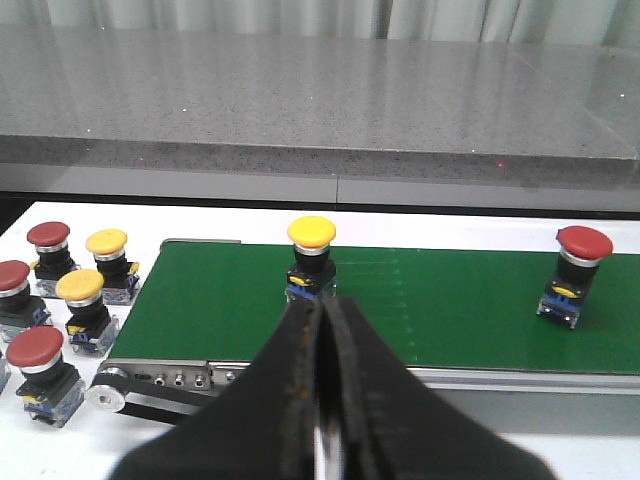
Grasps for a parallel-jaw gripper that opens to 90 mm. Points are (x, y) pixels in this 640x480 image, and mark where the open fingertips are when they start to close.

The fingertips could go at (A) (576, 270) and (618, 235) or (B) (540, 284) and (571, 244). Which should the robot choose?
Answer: B

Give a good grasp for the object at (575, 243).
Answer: [[534, 257], [617, 284]]

